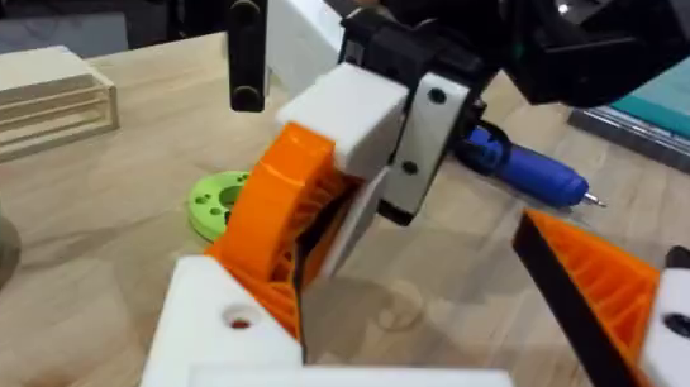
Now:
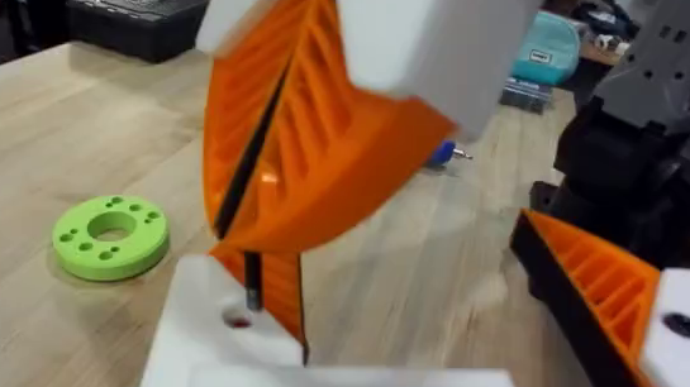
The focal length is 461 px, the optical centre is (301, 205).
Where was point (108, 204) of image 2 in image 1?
[239, 178]
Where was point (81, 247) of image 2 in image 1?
[211, 211]
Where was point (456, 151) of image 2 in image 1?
[587, 195]
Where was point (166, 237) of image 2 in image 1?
hidden
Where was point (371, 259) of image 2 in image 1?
[476, 285]
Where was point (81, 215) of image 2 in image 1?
[215, 184]
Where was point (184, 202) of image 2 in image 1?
hidden
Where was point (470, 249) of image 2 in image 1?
hidden
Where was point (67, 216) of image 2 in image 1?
[203, 182]
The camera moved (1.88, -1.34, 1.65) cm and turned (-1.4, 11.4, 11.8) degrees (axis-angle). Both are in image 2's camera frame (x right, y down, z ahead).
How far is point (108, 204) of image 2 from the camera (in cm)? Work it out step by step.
Match in image 1: (239, 178)
Lens distortion: small
With the camera's turn undone = (239, 178) rotated by (1.4, -11.4, -11.8) degrees = (136, 189)
Disparity in x = 136 - 108 = 28 px
Pixels from centre = 136 - 301 = -165 px
Depth = (focal length * move right - pixels from centre * move ahead) / disparity = (461 * 1.88 - (-165) * 1.65) / 28 = (866.68 - (-272.25)) / 28 = 1138.93 / 28 = 40.7 cm
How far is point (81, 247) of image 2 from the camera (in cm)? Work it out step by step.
Match in image 1: (211, 211)
Lens distortion: small
With the camera's turn undone = (211, 211) rotated by (1.4, -11.4, -11.8) degrees = (114, 229)
Disparity in x = 114 - 81 = 33 px
Pixels from centre = 114 - 301 = -187 px
Depth = (focal length * move right - pixels from centre * move ahead) / disparity = (461 * 1.88 - (-187) * 1.65) / 33 = (866.68 - (-308.55)) / 33 = 1175.23 / 33 = 35.6 cm
